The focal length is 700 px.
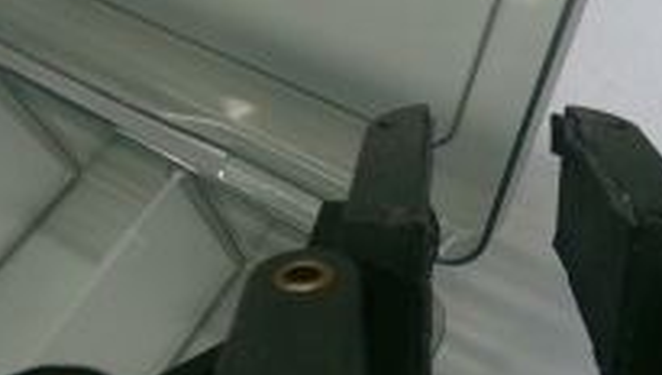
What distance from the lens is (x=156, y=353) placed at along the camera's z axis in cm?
13.9

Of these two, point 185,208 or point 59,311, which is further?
point 59,311

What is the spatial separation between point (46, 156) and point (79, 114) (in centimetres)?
3.4

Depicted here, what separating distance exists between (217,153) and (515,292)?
6.9 cm

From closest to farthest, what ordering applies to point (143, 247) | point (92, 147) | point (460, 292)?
point (143, 247) < point (460, 292) < point (92, 147)

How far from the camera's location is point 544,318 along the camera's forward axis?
0.144 meters

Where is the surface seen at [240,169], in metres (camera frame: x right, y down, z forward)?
(-0.015, -0.003, 0.122)

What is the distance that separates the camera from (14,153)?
156 mm

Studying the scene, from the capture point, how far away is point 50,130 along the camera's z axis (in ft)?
0.521

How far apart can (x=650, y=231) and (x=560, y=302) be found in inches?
3.03

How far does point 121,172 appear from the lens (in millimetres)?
174

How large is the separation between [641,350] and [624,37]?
121mm

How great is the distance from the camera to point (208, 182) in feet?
0.407

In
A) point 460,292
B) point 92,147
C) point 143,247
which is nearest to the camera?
point 143,247

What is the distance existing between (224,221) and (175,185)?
1.9 cm

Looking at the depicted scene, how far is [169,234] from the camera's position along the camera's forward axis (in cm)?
12.7

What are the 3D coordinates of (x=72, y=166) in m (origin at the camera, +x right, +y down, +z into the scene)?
(-0.058, -0.005, 0.171)

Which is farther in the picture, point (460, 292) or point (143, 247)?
point (460, 292)

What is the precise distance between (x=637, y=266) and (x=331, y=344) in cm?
3.5

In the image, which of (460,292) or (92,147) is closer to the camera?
(460,292)

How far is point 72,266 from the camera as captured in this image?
16.6 centimetres

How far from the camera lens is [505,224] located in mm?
155

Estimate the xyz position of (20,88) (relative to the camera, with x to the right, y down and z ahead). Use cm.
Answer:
(-5.9, -1.9, 14.4)
